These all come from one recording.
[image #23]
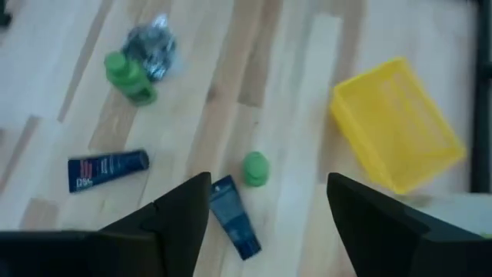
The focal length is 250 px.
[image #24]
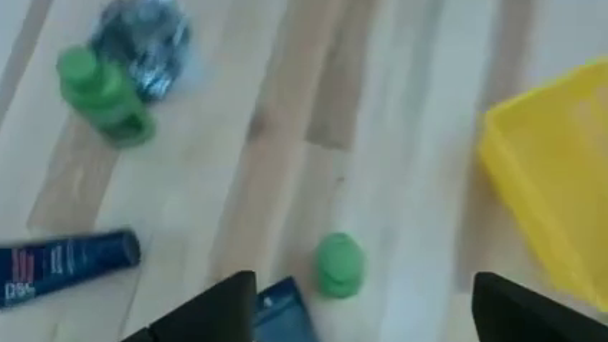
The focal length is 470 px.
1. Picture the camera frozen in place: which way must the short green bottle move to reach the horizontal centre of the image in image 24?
Right
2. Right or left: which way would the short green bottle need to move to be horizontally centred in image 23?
Right
